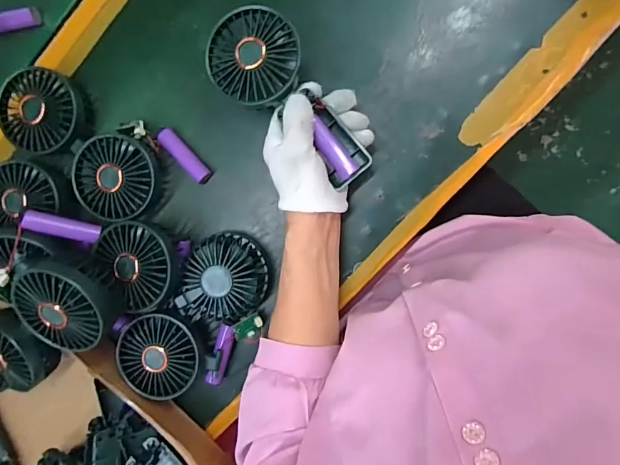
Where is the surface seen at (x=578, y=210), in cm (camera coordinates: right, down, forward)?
(68.5, -5.8, 105.4)

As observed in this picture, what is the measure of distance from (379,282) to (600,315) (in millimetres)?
284

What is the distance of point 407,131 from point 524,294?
19.8 centimetres

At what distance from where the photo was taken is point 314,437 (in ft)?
1.106

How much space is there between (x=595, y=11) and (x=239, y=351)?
493 mm

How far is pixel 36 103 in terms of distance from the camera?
16.18 inches

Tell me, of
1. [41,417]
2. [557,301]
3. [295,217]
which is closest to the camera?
[557,301]

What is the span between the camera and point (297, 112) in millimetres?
355

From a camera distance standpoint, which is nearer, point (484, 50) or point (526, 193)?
point (484, 50)

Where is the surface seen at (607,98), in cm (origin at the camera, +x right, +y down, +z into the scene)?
(72.8, -32.9, 100.3)

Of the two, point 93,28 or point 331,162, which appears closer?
point 331,162

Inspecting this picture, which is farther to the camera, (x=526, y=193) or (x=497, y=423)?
(x=526, y=193)

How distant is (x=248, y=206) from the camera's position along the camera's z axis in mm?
441

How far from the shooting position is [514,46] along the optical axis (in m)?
0.393

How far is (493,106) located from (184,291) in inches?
14.04

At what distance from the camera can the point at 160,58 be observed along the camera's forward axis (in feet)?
1.413

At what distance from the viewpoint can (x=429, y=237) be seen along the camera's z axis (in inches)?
19.64

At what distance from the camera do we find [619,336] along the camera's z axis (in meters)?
0.227

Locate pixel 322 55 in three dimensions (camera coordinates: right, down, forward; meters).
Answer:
(0.012, -0.179, 0.414)

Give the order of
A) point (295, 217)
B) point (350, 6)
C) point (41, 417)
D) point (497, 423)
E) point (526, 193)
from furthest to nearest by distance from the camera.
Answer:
point (526, 193) > point (41, 417) > point (350, 6) > point (295, 217) > point (497, 423)

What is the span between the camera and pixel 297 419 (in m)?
0.356

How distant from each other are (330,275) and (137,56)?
1.009 ft

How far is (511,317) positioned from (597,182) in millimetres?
974
